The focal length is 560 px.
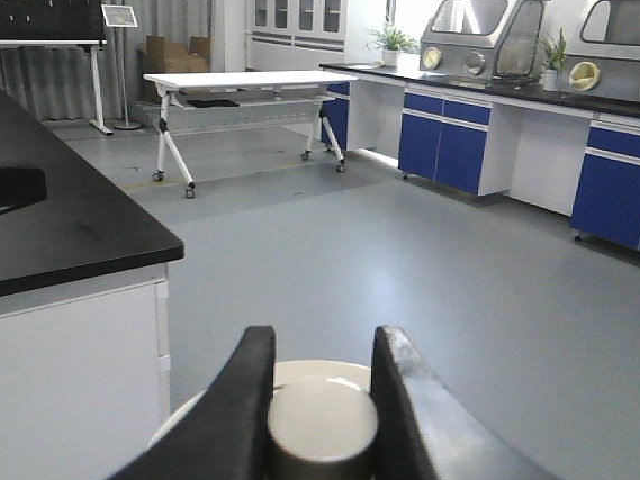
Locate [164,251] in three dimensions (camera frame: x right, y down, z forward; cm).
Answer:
(-26.6, 1.9, 95.7)

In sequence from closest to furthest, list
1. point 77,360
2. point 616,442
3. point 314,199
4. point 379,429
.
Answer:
point 379,429 → point 77,360 → point 616,442 → point 314,199

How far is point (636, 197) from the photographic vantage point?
2.858 metres

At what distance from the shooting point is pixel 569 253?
3.042 m

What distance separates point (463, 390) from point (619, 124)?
1804 mm

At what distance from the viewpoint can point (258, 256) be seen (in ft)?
9.330

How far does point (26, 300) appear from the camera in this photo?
0.850m

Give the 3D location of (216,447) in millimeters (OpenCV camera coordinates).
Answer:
(-13, 27, 73)

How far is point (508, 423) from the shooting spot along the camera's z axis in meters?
1.725

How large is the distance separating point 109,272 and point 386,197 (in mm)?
3086

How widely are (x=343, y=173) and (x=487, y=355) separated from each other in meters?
2.519

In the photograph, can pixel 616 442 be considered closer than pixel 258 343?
No

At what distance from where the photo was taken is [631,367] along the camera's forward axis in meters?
2.036

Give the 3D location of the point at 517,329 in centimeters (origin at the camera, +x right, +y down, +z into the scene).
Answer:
(79.5, 36.3, 225.9)

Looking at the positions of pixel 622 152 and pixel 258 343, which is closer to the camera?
pixel 258 343

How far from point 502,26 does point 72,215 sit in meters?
3.255

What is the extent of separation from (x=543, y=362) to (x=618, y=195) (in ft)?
4.401

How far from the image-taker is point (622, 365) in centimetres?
204.1

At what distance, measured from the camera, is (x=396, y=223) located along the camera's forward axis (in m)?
3.378

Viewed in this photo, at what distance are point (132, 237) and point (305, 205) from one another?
2.677 meters

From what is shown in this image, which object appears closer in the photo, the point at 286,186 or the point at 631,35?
the point at 631,35

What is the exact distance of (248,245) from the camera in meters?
2.977

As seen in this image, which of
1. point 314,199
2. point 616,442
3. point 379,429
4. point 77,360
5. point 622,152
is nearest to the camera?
point 379,429
